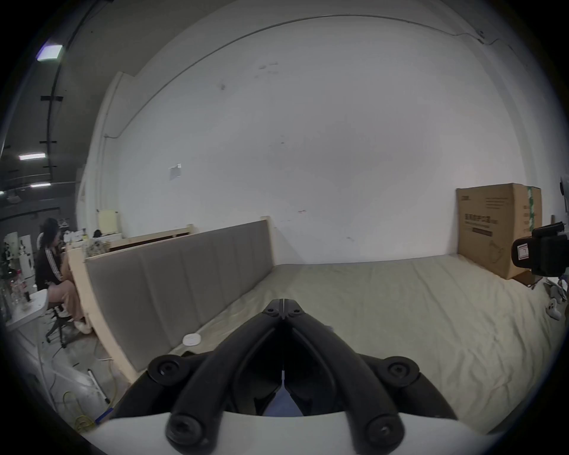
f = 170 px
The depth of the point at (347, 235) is 1.14 m.
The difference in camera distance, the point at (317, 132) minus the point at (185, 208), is -0.47 m.
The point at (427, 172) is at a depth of 0.88 m.
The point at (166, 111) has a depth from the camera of 1.57 m.
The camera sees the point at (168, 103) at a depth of 1.55 m.
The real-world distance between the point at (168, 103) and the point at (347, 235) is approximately 2.81 m.
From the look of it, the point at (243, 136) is 1.27 m from the camera.
